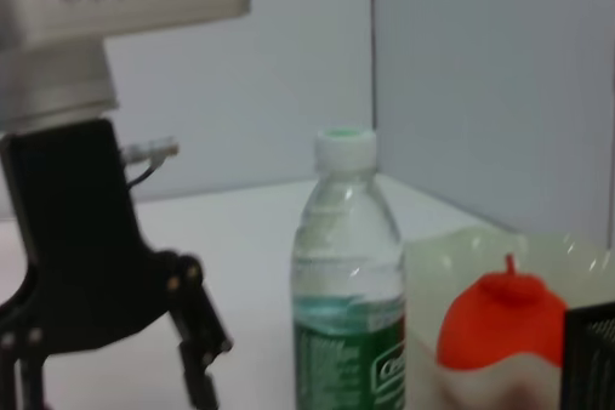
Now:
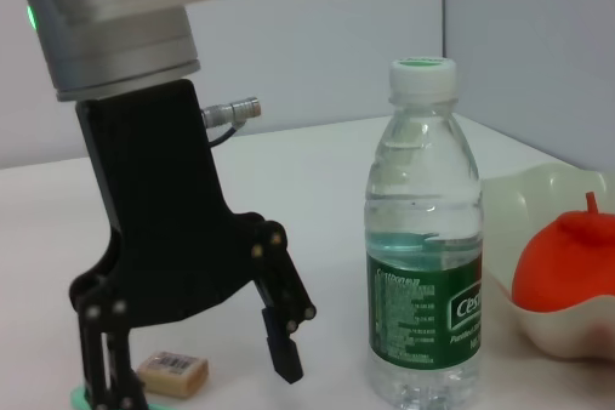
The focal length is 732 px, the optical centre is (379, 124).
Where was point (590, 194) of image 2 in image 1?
[509, 256]
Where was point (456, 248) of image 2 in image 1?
[379, 310]
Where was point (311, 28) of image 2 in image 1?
[241, 90]
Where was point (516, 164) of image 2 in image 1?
[442, 224]
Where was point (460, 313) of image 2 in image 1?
[384, 375]
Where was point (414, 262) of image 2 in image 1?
[338, 325]
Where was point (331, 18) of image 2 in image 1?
[262, 81]
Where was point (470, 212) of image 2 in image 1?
[391, 275]
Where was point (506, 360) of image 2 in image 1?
out of view
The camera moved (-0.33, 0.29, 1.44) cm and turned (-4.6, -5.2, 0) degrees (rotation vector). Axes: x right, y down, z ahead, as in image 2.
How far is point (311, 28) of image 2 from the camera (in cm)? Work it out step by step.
Match in image 1: (241, 90)
Lens distortion: small
Corrected for the turn = (241, 90) rotated by (4.6, 5.2, 0) degrees = (308, 32)
Parallax in y = 32 - 28 = 4 px, too small to triangulate
Estimated depth ≈ 87.5 cm
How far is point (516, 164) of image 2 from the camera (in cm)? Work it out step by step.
Match in image 1: (442, 224)
Lens distortion: small
Corrected for the turn = (442, 224) rotated by (4.6, 5.2, 0) degrees = (509, 165)
Parallax in x = 509 - 516 = -7 px, too small to triangulate
Estimated depth ≈ 75.3 cm
